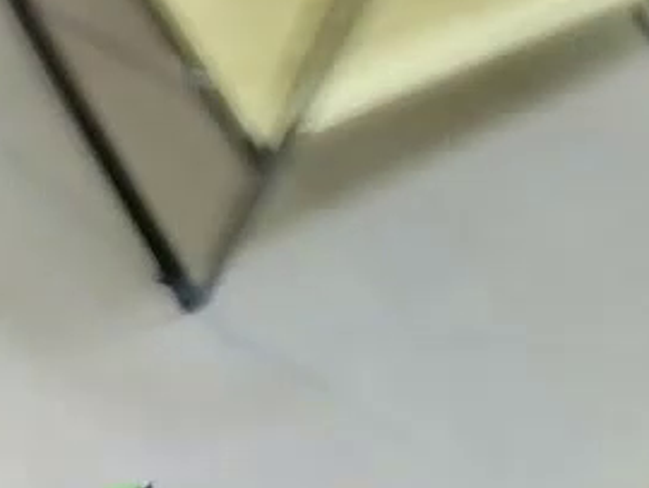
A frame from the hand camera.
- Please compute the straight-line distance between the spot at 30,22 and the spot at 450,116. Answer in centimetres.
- approximately 25.8 centimetres
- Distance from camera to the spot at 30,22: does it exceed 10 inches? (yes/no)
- yes
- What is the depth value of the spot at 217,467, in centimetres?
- approximately 39.9 centimetres
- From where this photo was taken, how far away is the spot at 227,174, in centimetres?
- approximately 46.3 centimetres
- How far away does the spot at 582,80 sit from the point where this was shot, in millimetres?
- approximately 588 millimetres
